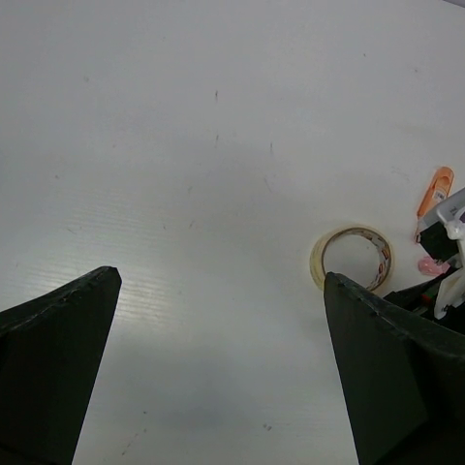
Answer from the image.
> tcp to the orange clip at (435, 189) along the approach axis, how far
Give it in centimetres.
27 cm in the pointing direction.
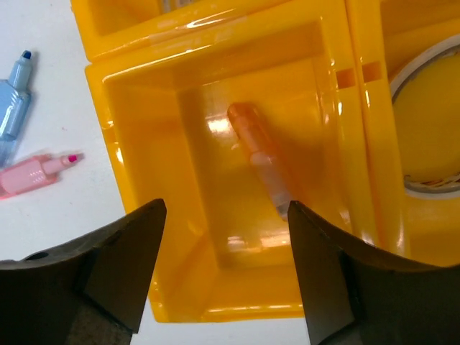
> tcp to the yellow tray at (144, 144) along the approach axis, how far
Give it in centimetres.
3 cm in the pointing direction.
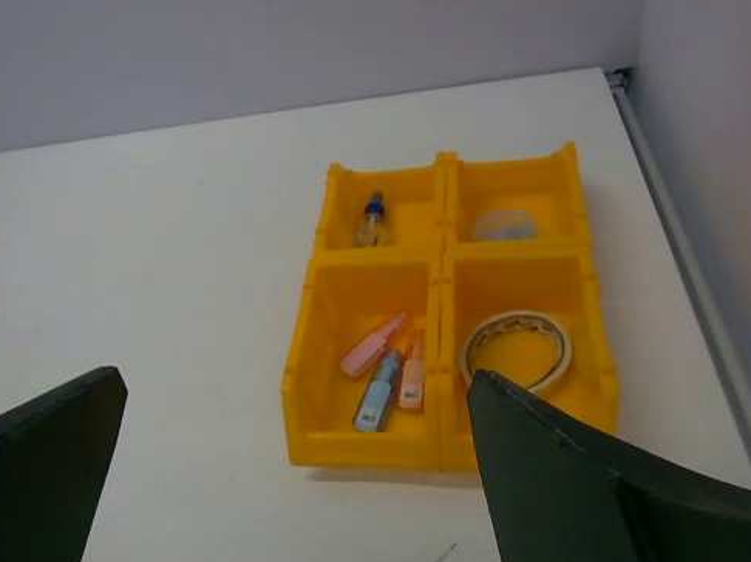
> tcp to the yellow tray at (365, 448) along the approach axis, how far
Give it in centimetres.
14 cm in the pointing direction.
